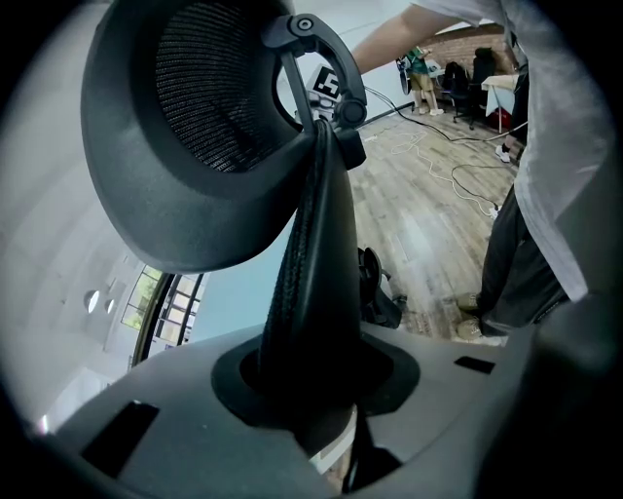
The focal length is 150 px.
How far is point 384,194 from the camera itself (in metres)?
1.62

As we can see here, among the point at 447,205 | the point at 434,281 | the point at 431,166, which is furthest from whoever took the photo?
the point at 431,166

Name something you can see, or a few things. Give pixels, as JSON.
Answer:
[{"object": "mesh headrest", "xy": [186, 127]}]

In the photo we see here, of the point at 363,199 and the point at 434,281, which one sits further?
the point at 363,199

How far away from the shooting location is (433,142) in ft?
5.50

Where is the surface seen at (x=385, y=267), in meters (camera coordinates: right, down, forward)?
(0.592, 0.163, 1.120)

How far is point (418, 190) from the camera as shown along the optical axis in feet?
4.51

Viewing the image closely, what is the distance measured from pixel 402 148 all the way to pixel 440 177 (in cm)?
113.3

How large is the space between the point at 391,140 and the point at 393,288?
2.93m

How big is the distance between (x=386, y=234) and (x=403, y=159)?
1.48 meters

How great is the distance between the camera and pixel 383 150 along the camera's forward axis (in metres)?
2.27

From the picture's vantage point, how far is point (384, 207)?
151.2cm

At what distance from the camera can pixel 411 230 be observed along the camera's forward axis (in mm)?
1179

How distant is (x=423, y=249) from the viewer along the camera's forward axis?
1022mm

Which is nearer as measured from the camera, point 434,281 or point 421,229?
point 434,281

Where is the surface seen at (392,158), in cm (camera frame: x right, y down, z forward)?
(127.4, -142.9, 197.8)

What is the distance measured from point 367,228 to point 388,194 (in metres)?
0.56

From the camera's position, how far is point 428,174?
4.635 feet
